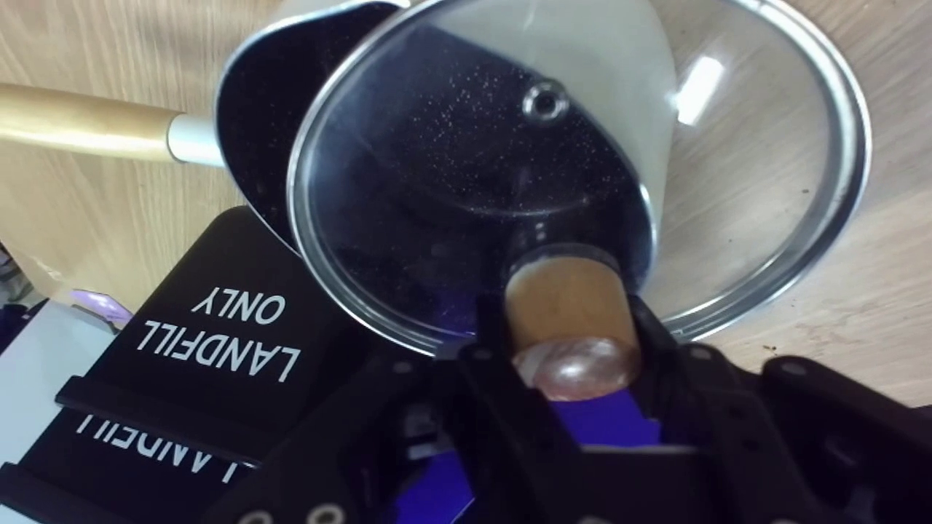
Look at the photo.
(1) Does the wooden knob have a width larger than 80 mm? (Y/N)
Solution: N
(2) Can you estimate how far the lid @ (764, 181) is from the wooden handle @ (88, 124), in millimetres?
Solution: ~291 mm
